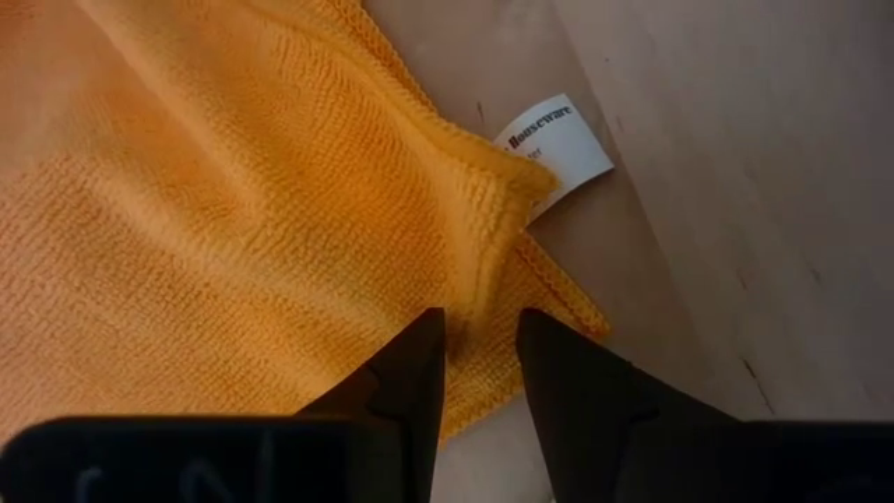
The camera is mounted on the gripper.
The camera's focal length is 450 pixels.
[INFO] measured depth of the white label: 9cm.
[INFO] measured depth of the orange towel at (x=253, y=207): 11cm.
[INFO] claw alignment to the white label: Right 1cm and up 5cm.
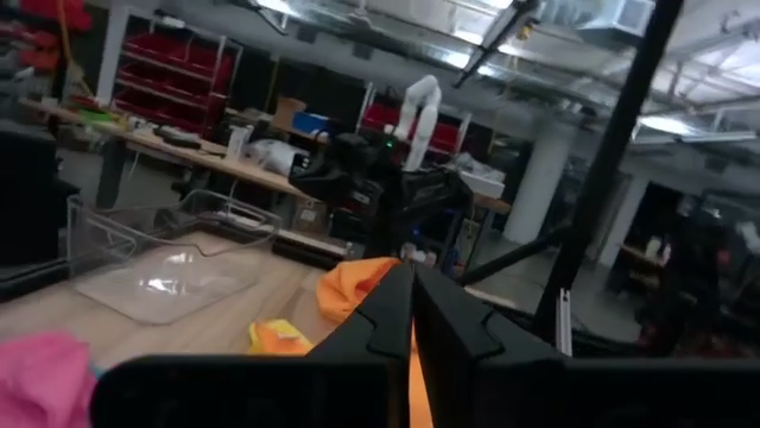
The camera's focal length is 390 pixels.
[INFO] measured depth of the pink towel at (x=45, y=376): 27cm.
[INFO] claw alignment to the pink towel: Left 25cm and down 14cm.
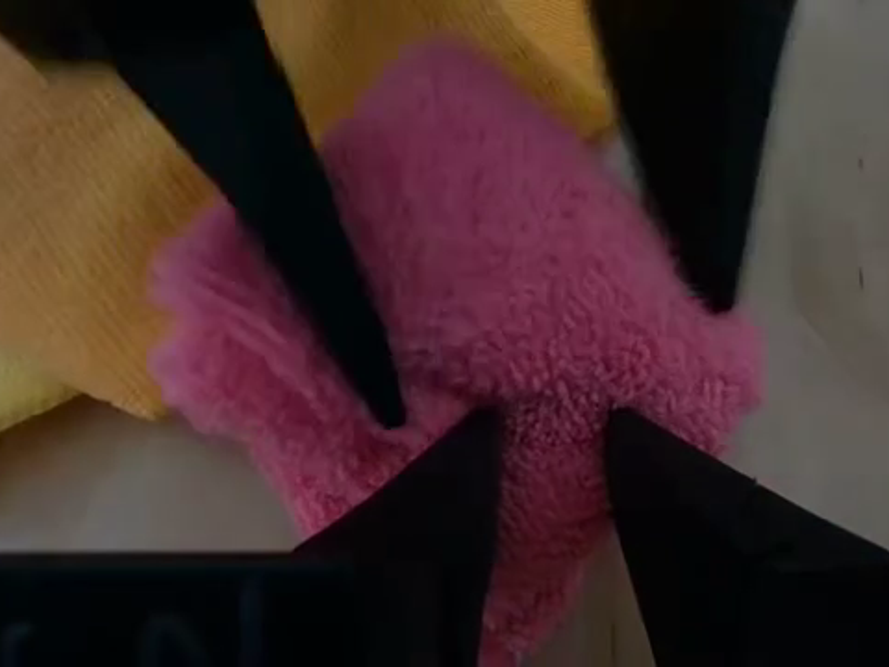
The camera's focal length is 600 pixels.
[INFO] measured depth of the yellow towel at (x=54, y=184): 12cm.
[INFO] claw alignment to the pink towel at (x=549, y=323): Left 0cm and up 2cm.
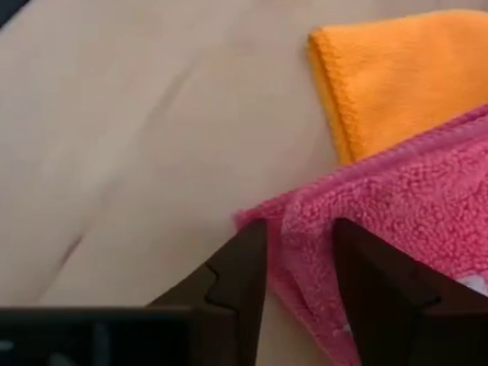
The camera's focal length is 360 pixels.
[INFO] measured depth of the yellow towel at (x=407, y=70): 13cm.
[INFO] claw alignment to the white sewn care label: Right 5cm and down 2cm.
